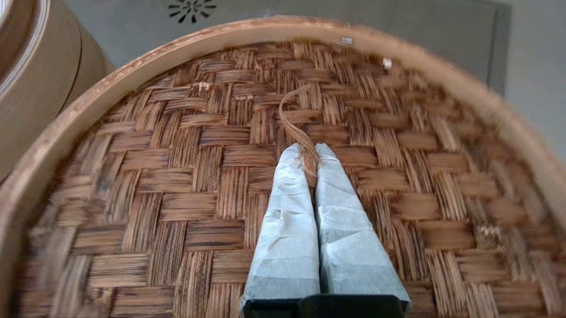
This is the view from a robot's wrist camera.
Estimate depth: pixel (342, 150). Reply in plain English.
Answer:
Pixel (342, 150) has a depth from the camera of 148 mm.
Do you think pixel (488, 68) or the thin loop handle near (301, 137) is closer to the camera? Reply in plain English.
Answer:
Between pixel (488, 68) and the thin loop handle near (301, 137), the one more in the foreground is the thin loop handle near (301, 137).
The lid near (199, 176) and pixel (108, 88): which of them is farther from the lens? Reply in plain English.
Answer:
Of the pair the lid near (199, 176) and pixel (108, 88), the one farther out is pixel (108, 88).
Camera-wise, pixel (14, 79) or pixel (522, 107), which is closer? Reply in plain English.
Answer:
Checking pixel (14, 79) against pixel (522, 107), the one with less depth is pixel (14, 79).
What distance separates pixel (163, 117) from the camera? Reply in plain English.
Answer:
The z-distance from the camera to pixel (163, 117) is 161 mm.
